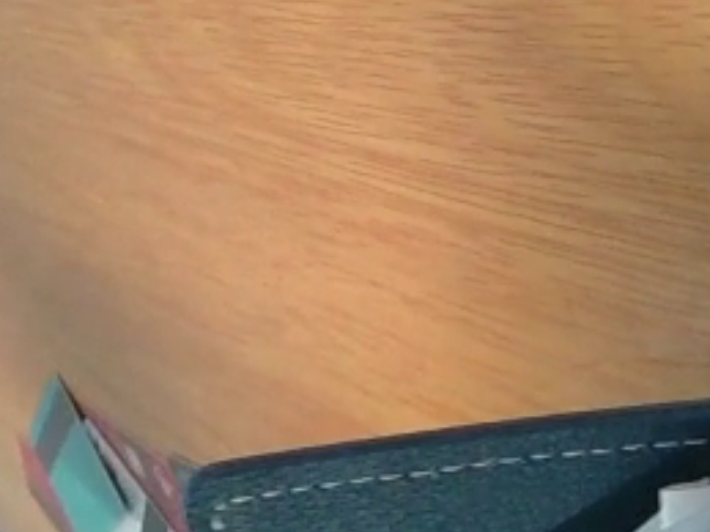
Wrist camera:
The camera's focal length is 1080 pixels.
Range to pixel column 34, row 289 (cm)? 33.8 cm.
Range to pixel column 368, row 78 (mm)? 155 mm.
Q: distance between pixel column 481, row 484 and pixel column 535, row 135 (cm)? 4.8 cm.
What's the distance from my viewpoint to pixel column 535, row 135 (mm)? 133 mm.
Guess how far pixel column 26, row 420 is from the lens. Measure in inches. 17.1 in.
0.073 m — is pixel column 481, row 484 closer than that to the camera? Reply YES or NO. NO.
